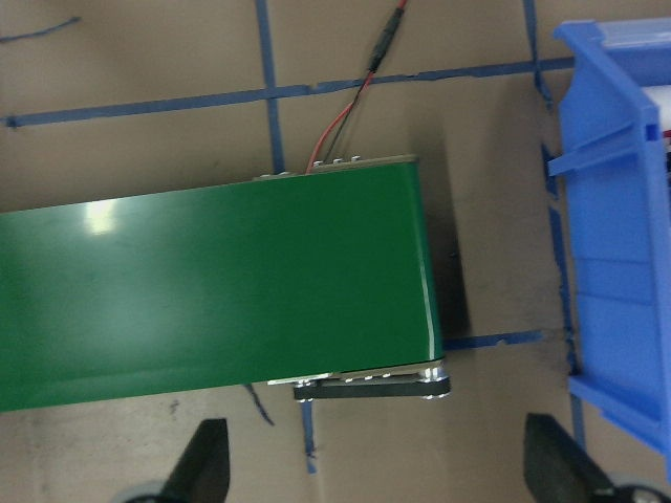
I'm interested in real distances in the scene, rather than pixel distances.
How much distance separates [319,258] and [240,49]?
0.211 m

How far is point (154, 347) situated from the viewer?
0.364 m

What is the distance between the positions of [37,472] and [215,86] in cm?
38.2

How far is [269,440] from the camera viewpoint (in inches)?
17.13

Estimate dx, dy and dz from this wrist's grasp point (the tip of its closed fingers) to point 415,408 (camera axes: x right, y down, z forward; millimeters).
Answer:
(58, 82, 274)

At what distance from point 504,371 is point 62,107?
0.460m

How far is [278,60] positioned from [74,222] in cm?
21.9

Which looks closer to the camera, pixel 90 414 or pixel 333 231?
pixel 333 231

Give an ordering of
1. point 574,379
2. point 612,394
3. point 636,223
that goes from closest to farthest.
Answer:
1. point 636,223
2. point 612,394
3. point 574,379

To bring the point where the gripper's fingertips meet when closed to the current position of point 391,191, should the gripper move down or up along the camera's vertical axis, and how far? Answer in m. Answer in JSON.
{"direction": "up", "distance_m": 0.103}

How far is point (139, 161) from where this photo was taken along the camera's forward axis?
17.15 inches

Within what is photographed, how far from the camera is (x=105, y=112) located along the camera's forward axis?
1.429ft

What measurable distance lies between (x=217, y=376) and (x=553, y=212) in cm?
31.6

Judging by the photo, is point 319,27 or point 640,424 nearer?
point 640,424

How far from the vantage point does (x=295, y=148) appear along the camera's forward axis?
435 millimetres

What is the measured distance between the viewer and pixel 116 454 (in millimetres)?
436

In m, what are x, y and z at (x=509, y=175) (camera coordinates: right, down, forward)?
(0.152, -0.068, 0.433)

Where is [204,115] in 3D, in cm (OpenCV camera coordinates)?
(-11.8, -12.1, 43.5)

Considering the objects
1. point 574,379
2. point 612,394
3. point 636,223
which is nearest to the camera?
point 636,223

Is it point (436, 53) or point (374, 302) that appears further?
point (436, 53)

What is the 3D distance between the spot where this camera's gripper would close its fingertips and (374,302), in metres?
0.204

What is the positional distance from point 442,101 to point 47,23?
1.187ft

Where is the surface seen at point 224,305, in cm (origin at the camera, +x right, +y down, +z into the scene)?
(-8.4, 4.0, 36.4)

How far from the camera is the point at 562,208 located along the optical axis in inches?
17.01

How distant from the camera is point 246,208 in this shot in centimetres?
36.4

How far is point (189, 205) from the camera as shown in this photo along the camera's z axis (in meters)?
0.364

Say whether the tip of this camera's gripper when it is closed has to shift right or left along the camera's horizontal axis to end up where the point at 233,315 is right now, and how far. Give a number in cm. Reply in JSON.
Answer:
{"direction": "left", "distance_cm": 9.0}
